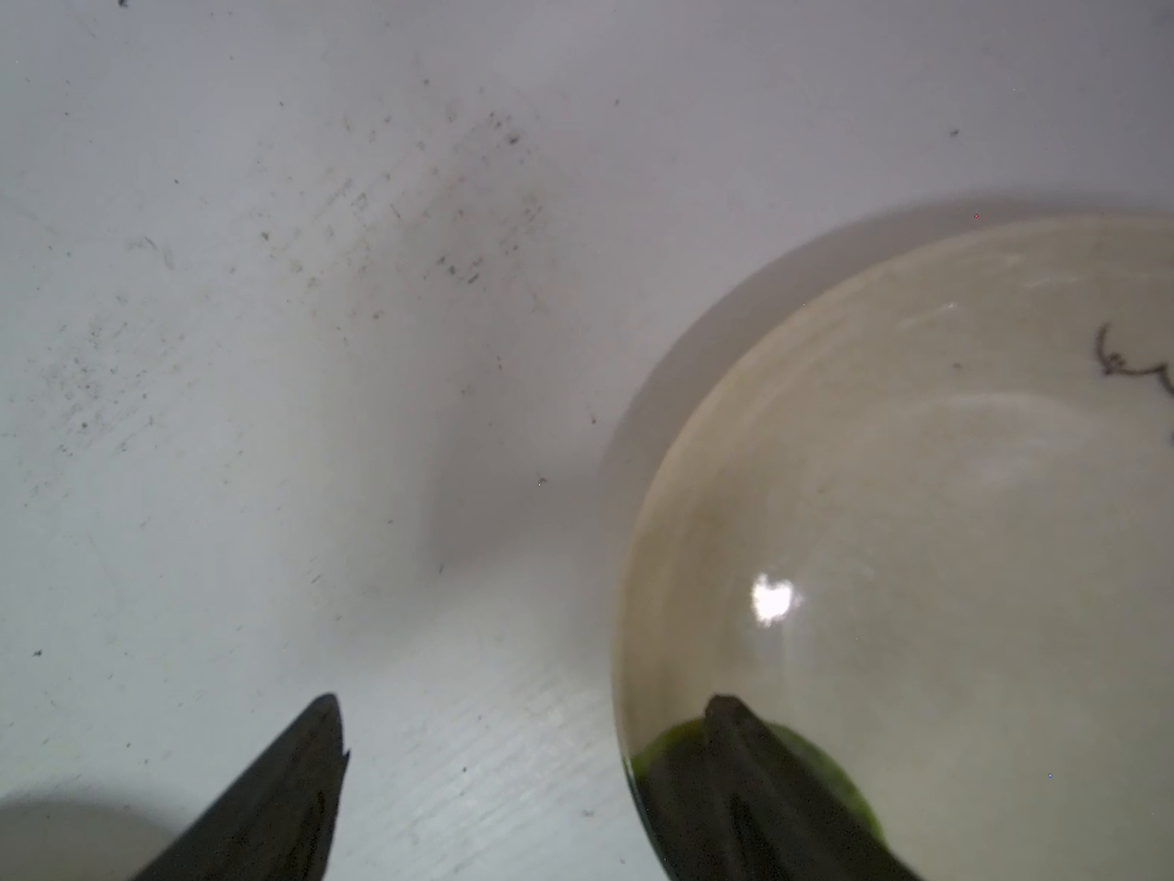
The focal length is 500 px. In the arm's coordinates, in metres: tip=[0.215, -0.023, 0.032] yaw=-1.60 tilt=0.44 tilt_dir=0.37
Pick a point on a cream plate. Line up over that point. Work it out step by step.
Cream plate: pixel (951, 537)
Where the gripper would land: (532, 655)
Offset right in the image ≈ 0.087 m
Offset up in the image ≈ 0.031 m
Image right, in the arm's axes = (cos(yaw), sin(yaw)) = (cos(-1.60), sin(-1.60)) = (-0.029, -1.000)
Image up, in the arm's axes = (-sin(yaw), cos(yaw)) = (1.000, -0.029)
Move = offset right × image right + offset up × image up = 0.087 × (-0.029, -1.000) + 0.031 × (1.000, -0.029) = (0.028, -0.088) m
New position = tip + move = (0.215, -0.023) + (0.028, -0.088) = (0.243, -0.111) m
Length of the move = √(0.028² + (-0.088)²) = 0.092 m
Lined up already (within 0.02 m)? 0.092 ≥ 0.02, so no
